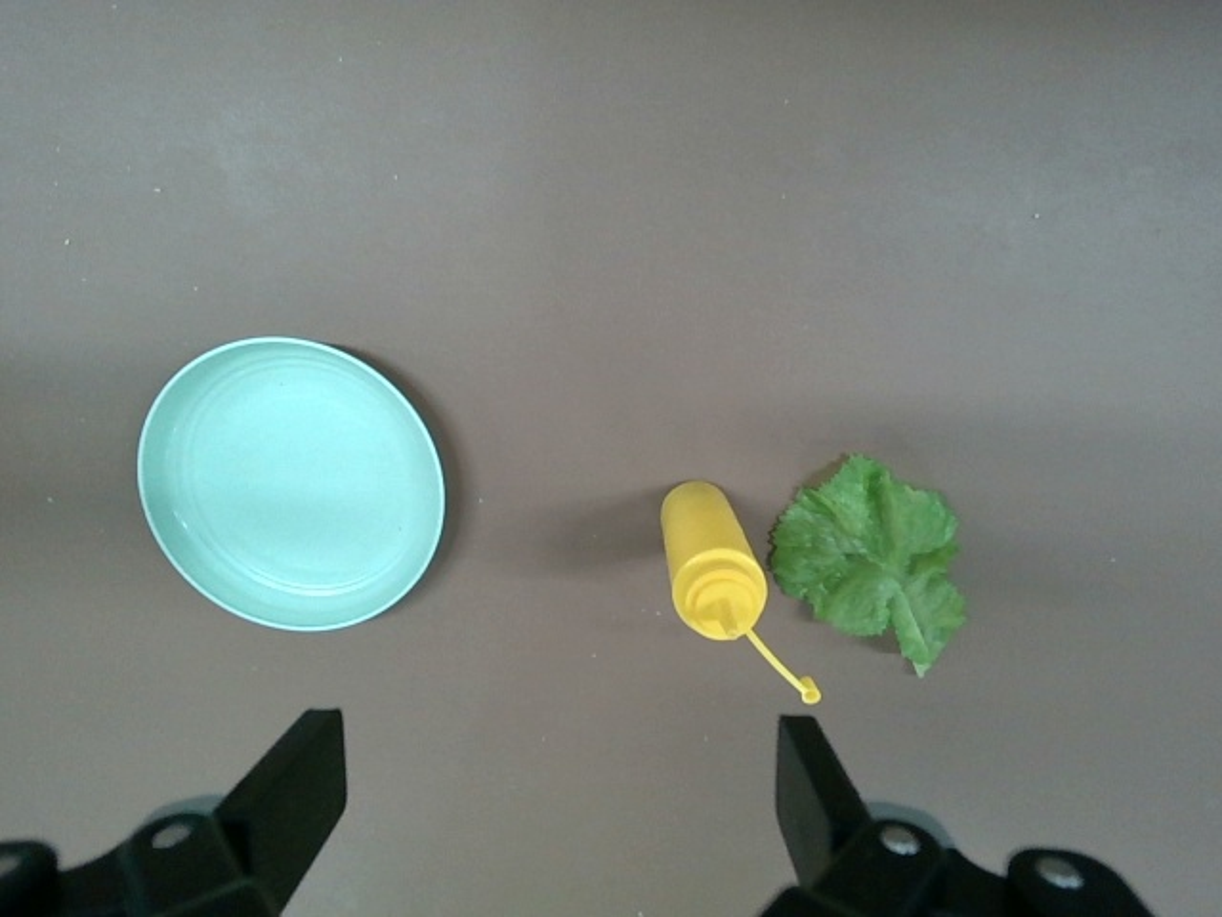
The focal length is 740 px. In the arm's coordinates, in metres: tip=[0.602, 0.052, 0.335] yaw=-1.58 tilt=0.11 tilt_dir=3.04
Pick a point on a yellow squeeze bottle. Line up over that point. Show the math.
Yellow squeeze bottle: pixel (718, 587)
Spot straight below the gripper: (598, 438)
Gap right in the image: about 0.060 m
Gap up in the image: about -0.045 m
Image right, in the arm's axes = (cos(yaw), sin(yaw)) = (cos(-1.58), sin(-1.58)) = (-0.009, -1.000)
Image up, in the arm's axes = (-sin(yaw), cos(yaw)) = (1.000, -0.009)
Move = gap right * image right + gap up * image up = 0.060 * (-0.009, -1.000) + (-0.045) * (1.000, -0.009) = (-0.046, -0.060) m
Target = tip + move = (0.602, 0.052) + (-0.046, -0.060) = (0.556, -0.008) m
Distance to move = sqrt((-0.046)^2 + (-0.060)^2) = 0.076 m
Lined up before moving (within 0.02 m)? 0.076 >= 0.02, so no
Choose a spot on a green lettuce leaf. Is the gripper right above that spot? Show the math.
Green lettuce leaf: pixel (863, 543)
Spot straight below the gripper: (598, 438)
Gap right in the image: about 0.178 m
Gap up in the image: about -0.073 m
Image right, in the arm's axes = (cos(yaw), sin(yaw)) = (cos(-1.58), sin(-1.58)) = (-0.009, -1.000)
Image up, in the arm's axes = (-sin(yaw), cos(yaw)) = (1.000, -0.009)
Move = gap right * image right + gap up * image up = 0.178 * (-0.009, -1.000) + (-0.073) * (1.000, -0.009) = (-0.075, -0.177) m
Target = tip + move = (0.602, 0.052) + (-0.075, -0.177) = (0.527, -0.125) m
Distance to move = sqrt((-0.075)^2 + (-0.177)^2) = 0.192 m
Lined up (within 0.02 m)? 0.192 >= 0.02, so no
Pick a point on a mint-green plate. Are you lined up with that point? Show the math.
Mint-green plate: pixel (291, 472)
Spot straight below the gripper: (598, 438)
Gap right in the image: about -0.206 m
Gap up in the image: about -0.019 m
Image right, in the arm's axes = (cos(yaw), sin(yaw)) = (cos(-1.58), sin(-1.58)) = (-0.009, -1.000)
Image up, in the arm's axes = (-sin(yaw), cos(yaw)) = (1.000, -0.009)
Move = gap right * image right + gap up * image up = -0.206 * (-0.009, -1.000) + (-0.019) * (1.000, -0.009) = (-0.017, 0.206) m
Target = tip + move = (0.602, 0.052) + (-0.017, 0.206) = (0.585, 0.258) m
Distance to move = sqrt((-0.017)^2 + 0.206^2) = 0.207 m
Lined up (within 0.02 m)? 0.207 >= 0.02, so no
